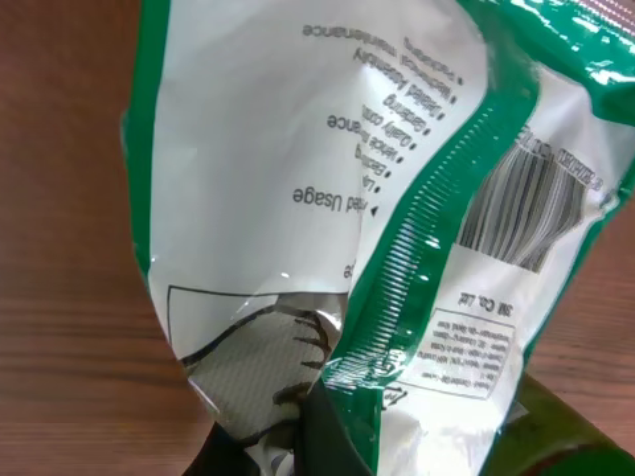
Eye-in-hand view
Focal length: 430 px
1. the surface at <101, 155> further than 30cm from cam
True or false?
false
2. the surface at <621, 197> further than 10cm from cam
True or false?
true
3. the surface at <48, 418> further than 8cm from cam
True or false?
true
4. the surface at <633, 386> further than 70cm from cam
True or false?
false
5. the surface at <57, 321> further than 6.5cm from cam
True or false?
true
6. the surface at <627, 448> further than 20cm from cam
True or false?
true
